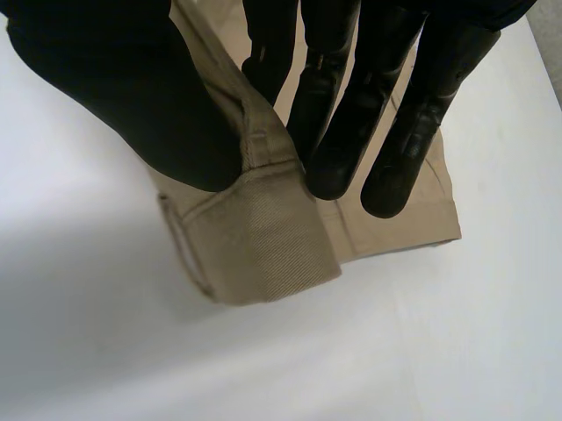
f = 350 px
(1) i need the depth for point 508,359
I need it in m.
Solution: Around 0.390 m.
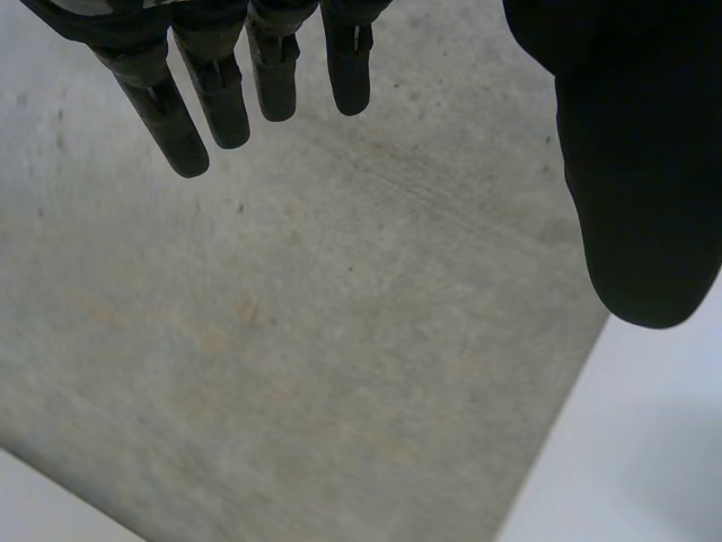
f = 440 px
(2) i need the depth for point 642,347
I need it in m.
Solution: Around 0.456 m.
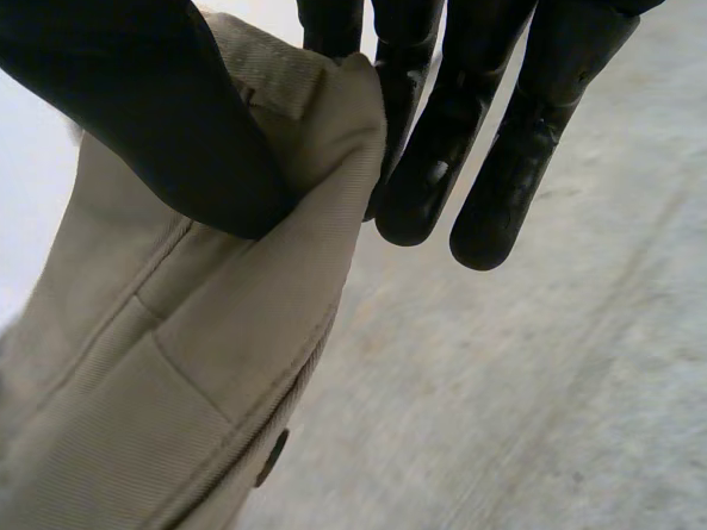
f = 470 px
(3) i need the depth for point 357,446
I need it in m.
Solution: Around 0.708 m.
